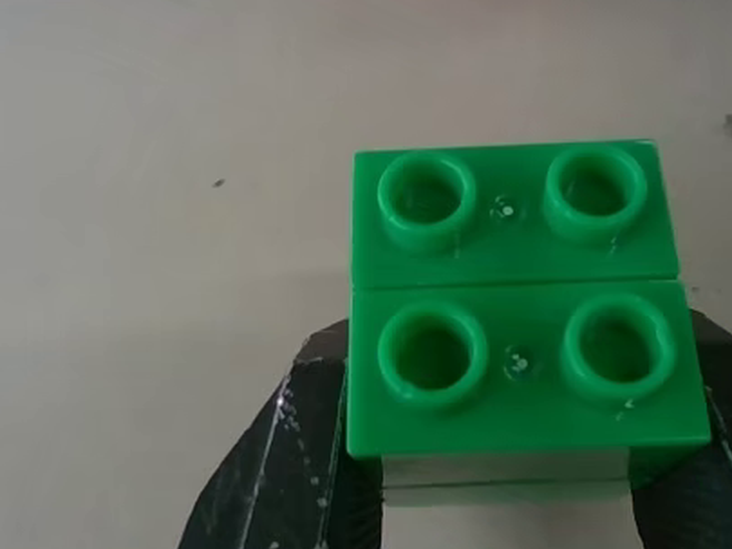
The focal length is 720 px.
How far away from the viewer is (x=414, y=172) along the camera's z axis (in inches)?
3.04

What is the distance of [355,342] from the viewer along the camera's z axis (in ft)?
0.234

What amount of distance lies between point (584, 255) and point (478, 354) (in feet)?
0.053

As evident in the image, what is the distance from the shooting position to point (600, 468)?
7.1cm

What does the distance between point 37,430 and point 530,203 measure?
8.9 cm

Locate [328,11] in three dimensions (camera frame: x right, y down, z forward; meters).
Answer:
(-0.008, -0.054, 0.149)

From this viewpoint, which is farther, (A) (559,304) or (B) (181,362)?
(B) (181,362)

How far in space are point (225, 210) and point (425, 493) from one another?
2.72 inches

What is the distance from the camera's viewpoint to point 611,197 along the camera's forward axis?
0.077 meters

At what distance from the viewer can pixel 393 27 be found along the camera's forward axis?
0.476 ft

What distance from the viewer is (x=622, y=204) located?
0.250 feet

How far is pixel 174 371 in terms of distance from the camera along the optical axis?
4.64 inches

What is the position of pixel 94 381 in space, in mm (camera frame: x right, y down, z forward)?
(-44, 18, 120)

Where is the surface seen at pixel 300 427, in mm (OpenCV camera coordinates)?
(-6, 15, 71)

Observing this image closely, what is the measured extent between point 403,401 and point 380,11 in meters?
0.104

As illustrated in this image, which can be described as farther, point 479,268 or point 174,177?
point 174,177

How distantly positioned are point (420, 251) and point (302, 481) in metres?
0.026

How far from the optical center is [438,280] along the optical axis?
0.073 m

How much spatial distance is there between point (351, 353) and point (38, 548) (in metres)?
0.069

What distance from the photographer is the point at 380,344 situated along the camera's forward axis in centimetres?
6.9
